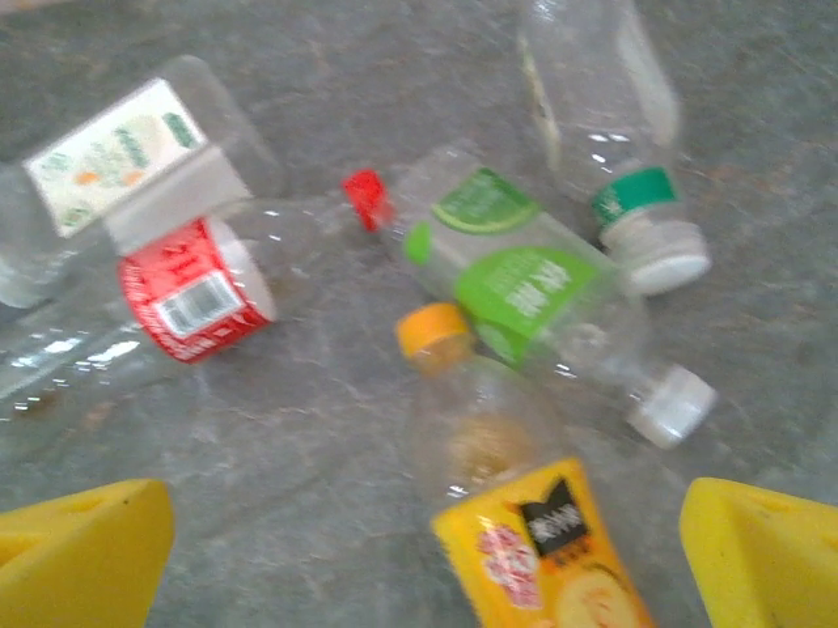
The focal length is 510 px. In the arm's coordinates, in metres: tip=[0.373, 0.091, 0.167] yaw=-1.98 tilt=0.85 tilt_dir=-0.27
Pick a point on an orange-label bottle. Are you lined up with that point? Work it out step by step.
Orange-label bottle: pixel (537, 523)
Going straight down, the gripper lands at: (468, 509)
Offset right in the picture ≈ 0.023 m
Offset up in the picture ≈ -0.005 m
Picture right, in the arm's axes = (cos(yaw), sin(yaw)) = (cos(-1.98), sin(-1.98)) = (-0.398, -0.917)
Picture up, in the arm's axes = (-sin(yaw), cos(yaw)) = (0.917, -0.398)
Move = offset right × picture right + offset up × picture up = 0.023 × (-0.398, -0.917) + (-0.005) × (0.917, -0.398) = (-0.014, -0.019) m
New position = tip + move = (0.373, 0.091) + (-0.014, -0.019) = (0.359, 0.072) m
Distance to move = √((-0.014)² + (-0.019)²) = 0.024 m
Lined up (within 0.02 m)? 0.024 ≥ 0.02, so no
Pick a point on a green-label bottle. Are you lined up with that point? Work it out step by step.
Green-label bottle: pixel (524, 280)
Going straight down, the gripper lands at: (468, 509)
Offset right in the picture ≈ 0.026 m
Offset up in the picture ≈ 0.086 m
Picture right, in the arm's axes = (cos(yaw), sin(yaw)) = (cos(-1.98), sin(-1.98)) = (-0.398, -0.917)
Picture up, in the arm's axes = (-sin(yaw), cos(yaw)) = (0.917, -0.398)
Move = offset right × picture right + offset up × picture up = 0.026 × (-0.398, -0.917) + 0.086 × (0.917, -0.398) = (0.069, -0.058) m
New position = tip + move = (0.373, 0.091) + (0.069, -0.058) = (0.442, 0.033) m
Distance to move = √(0.069² + (-0.058)²) = 0.090 m
Lined up (within 0.02 m)? 0.090 ≥ 0.02, so no
